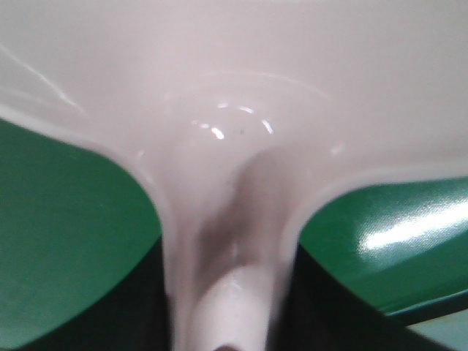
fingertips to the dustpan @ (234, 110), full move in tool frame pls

right by 4 mm, then up by 44 mm, then forward by 15 mm

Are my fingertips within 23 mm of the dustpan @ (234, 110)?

no

